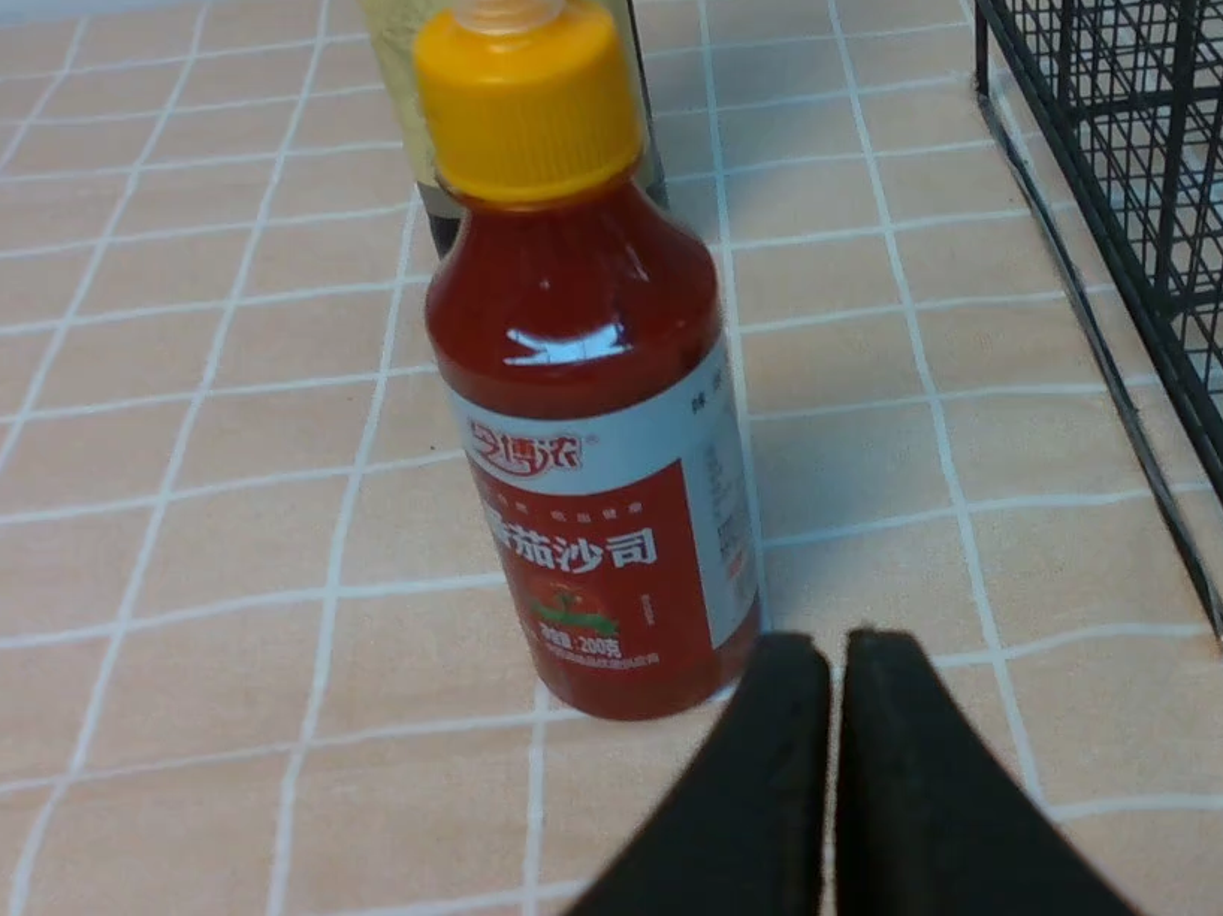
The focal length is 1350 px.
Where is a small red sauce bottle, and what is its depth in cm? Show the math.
Position in the image: (571, 316)
Edge pixels: (427, 296), (707, 255)
Size in the image = √((707 − 427)² + (296 − 255)²) = 283 px
Physical size ≈ 4.5 cm
Depth = focal length × physical size ÷ size in the image = 1350 × 4.5 ÷ 283 = 21.5 cm
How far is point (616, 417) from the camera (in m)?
0.213
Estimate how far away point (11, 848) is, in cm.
26.3
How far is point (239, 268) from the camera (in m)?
0.397
